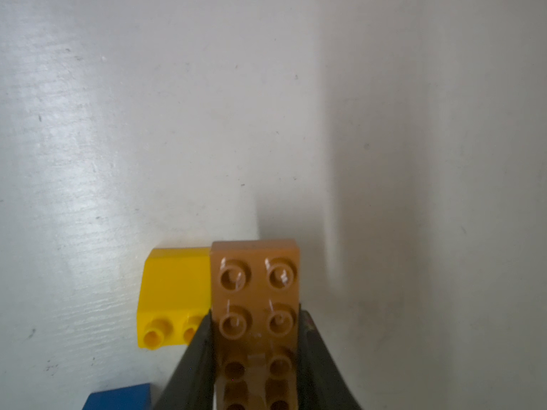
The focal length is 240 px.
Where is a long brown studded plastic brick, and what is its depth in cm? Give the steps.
Position in the image: (253, 268)
Edges: (213, 324), (297, 324)
Size in the image = 297 − 213 = 84 px
Actual size ≈ 3.0 cm
Distance = focal length × actual size ÷ size in the image = 240 × 3.0 ÷ 84 = 8.6 cm
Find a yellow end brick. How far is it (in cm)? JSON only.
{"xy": [175, 300], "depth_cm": 10.7}
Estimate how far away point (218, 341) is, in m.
0.09
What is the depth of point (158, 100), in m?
0.12
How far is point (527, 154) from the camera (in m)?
0.17
